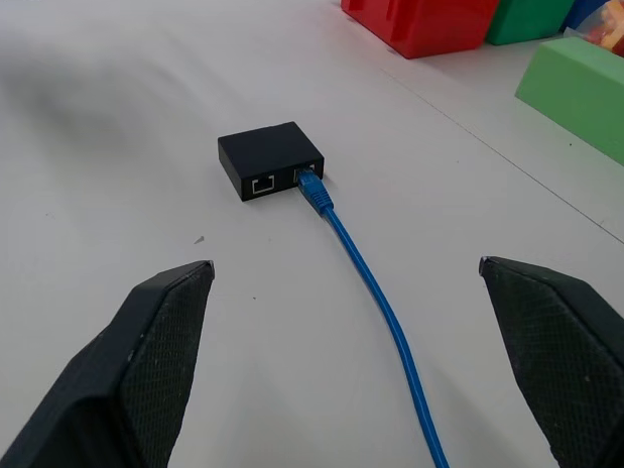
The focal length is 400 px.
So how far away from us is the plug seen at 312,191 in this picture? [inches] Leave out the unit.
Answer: 9.1
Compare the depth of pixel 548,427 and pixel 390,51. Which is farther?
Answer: pixel 390,51
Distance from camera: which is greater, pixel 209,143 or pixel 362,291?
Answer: pixel 209,143
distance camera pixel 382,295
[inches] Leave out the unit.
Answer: 7.5
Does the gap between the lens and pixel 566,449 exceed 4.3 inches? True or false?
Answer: False
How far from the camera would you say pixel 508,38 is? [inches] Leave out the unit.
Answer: 18.1
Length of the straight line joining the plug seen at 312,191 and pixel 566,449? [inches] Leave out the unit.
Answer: 7.1
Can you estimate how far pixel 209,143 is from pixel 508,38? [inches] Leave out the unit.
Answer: 15.4
